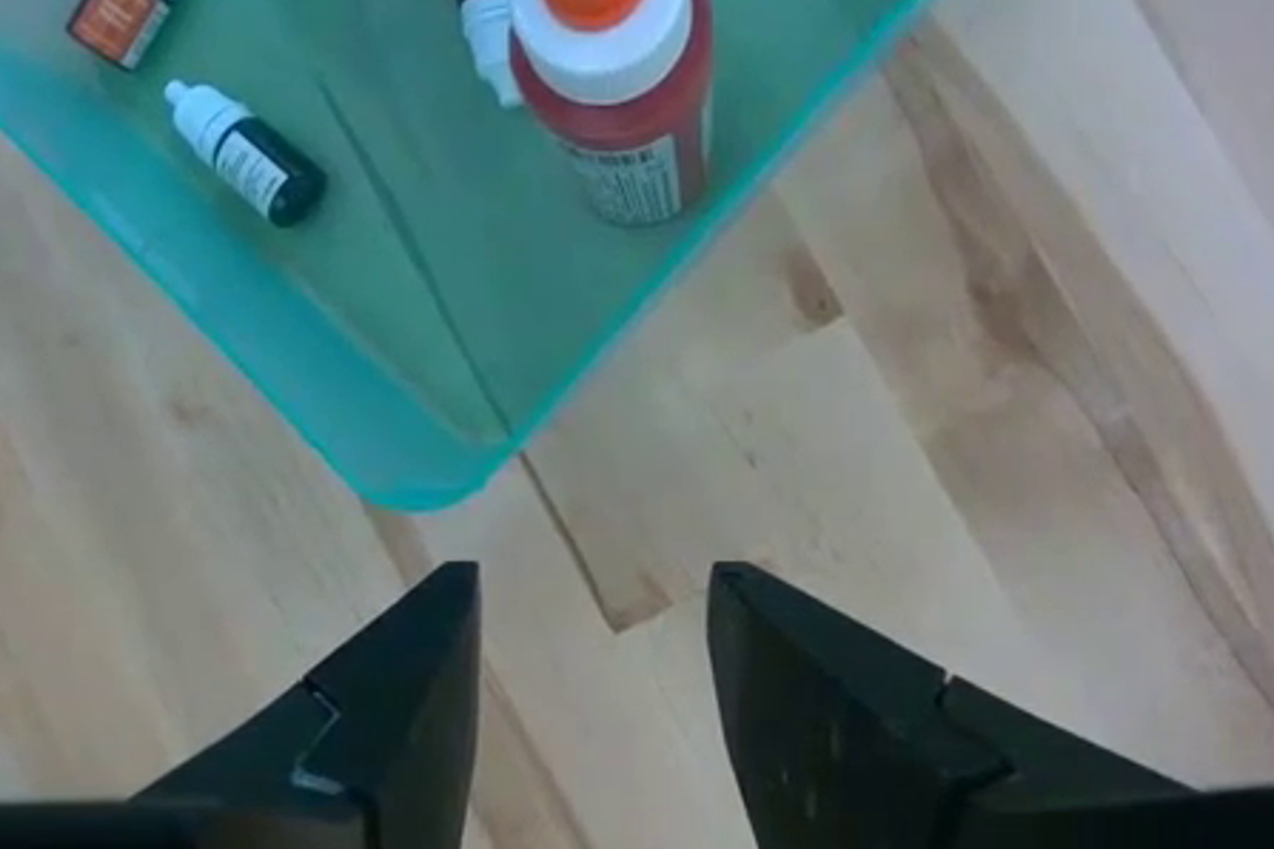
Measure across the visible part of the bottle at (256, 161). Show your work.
Actual span ≈ 5.1 cm
Endpoints: (167, 85), (312, 209)
Span in the image = √((312 - 167)² + (209 - 85)²) = 191 px
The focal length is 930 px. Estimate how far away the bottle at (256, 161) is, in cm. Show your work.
Distance = focal length × actual span / span in the image = 930 × 5.1 / 191 = 24.8 cm
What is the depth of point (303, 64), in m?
0.247
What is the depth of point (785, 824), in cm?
9.1
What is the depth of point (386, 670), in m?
0.078
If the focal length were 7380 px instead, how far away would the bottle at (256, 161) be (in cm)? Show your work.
Distance = focal length × actual span / span in the image = 7380 × 5.1 / 191 = 197.1 cm
